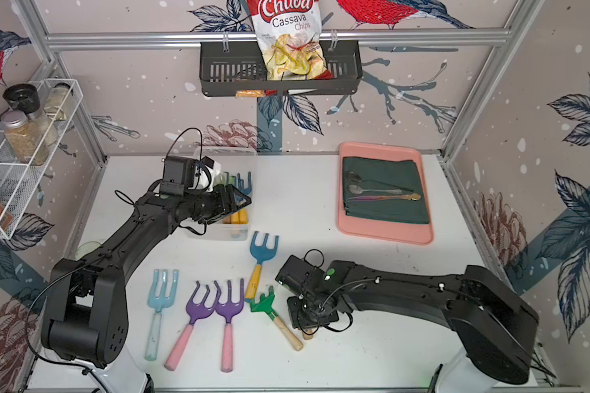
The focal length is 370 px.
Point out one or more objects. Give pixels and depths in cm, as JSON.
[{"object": "pale spice jar", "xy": [56, 104], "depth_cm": 85.8}, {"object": "silver lid spice jar", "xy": [30, 145], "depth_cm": 74.2}, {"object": "metal spoon", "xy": [354, 188], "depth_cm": 111.0}, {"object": "black wire basket", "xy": [224, 67], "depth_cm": 96.2}, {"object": "dark green cloth", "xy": [375, 189], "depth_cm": 113.6}, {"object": "iridescent spoon", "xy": [416, 195], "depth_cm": 110.8}]
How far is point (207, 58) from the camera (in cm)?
95.5
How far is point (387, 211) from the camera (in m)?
1.072
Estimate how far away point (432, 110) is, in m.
1.182
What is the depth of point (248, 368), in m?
0.803
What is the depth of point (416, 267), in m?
0.968
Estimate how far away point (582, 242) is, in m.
0.770
